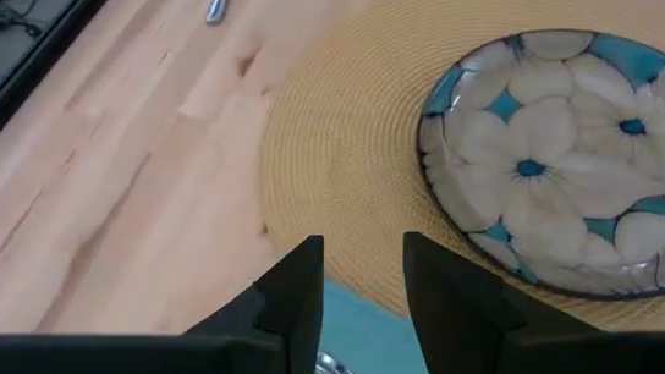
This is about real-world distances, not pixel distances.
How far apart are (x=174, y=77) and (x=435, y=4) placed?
0.896 ft

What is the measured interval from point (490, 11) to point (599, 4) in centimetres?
9.4

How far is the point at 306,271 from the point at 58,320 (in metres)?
0.33

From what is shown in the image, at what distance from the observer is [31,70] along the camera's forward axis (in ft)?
1.40

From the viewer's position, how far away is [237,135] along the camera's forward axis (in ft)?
1.18

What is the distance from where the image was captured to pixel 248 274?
0.994ft

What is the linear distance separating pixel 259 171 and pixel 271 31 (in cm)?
16.5

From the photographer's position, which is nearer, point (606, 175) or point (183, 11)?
point (606, 175)

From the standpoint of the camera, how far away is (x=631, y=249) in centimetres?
25.4

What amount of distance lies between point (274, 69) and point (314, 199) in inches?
5.88

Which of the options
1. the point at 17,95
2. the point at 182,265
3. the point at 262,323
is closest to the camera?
the point at 262,323

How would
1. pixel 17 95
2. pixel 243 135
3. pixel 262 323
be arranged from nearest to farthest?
pixel 262 323 → pixel 243 135 → pixel 17 95

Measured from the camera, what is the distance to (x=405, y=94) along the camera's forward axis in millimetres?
347

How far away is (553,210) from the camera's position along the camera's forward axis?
0.903ft

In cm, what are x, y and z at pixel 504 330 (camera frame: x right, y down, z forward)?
(2.5, 2.1, 5.8)

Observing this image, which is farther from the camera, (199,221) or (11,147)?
(11,147)

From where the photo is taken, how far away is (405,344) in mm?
250

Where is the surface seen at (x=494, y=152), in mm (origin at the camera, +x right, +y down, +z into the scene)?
(122, -26, 300)

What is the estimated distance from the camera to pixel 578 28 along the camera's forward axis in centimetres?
34.8

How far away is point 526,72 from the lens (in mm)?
322

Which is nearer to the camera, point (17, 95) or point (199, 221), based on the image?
point (199, 221)

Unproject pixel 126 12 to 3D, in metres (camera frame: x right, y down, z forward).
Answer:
(-0.244, -0.206, 0.460)

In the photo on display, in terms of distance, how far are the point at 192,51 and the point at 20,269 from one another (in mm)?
259
